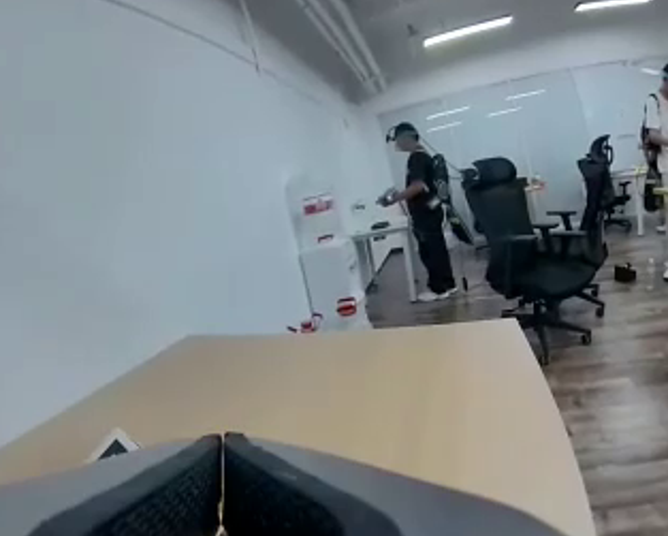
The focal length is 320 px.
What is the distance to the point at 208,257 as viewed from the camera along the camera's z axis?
1180 mm

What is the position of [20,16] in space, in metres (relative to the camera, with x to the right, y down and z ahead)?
(-0.798, -0.747, 0.476)

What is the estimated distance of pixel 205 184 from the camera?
1.22 metres

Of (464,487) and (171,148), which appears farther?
(171,148)

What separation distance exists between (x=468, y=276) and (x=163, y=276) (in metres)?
3.27

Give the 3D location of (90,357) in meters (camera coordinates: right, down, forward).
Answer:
(-0.616, 0.241, 0.653)

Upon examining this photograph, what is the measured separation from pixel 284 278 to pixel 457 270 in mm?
2608

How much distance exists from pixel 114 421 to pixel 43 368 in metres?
0.23

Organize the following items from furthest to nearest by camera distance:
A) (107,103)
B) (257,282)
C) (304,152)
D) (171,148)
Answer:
(304,152) → (257,282) → (171,148) → (107,103)

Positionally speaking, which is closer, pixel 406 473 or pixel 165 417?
pixel 406 473

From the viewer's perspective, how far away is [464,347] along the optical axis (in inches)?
26.91

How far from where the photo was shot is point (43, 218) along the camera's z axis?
566 millimetres

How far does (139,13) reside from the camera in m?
0.93

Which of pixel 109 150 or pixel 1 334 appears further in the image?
pixel 109 150

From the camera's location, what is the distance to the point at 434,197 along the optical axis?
284.0 centimetres

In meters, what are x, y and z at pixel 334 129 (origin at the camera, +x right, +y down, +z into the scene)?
(0.051, -1.462, 3.344)

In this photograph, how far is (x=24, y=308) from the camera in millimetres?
500

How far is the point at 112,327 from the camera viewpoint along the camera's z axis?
0.73 meters

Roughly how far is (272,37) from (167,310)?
229.8 centimetres

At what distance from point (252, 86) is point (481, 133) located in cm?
356.3

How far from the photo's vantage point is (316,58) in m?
3.27

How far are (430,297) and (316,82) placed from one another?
236.5cm

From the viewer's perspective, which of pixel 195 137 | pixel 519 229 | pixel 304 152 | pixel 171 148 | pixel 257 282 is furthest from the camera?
pixel 304 152
